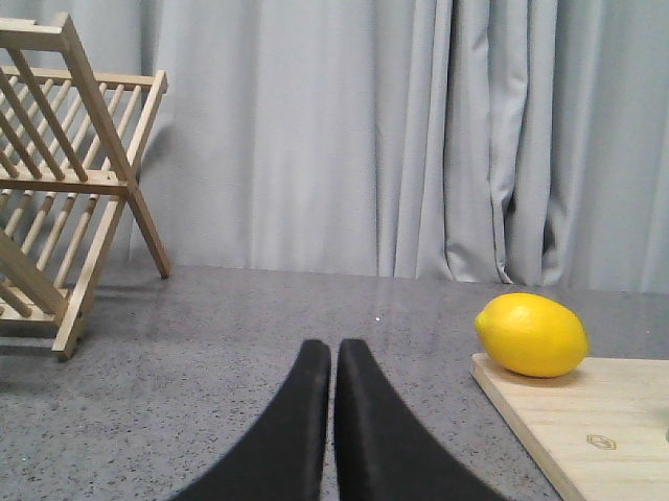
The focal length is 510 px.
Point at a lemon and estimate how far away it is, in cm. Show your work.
Pixel: (535, 336)
Edge pixels: (513, 371), (549, 299)
Span in the image = sqrt((549 - 513)**2 + (371 - 299)**2) = 80 px
Physical span ~ 6.3 cm
Depth = focal length * physical span / span in the image = 510 * 6.3 / 80 = 40.2 cm
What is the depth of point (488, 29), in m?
0.73
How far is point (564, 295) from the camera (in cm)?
75.2
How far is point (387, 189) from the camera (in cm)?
79.0
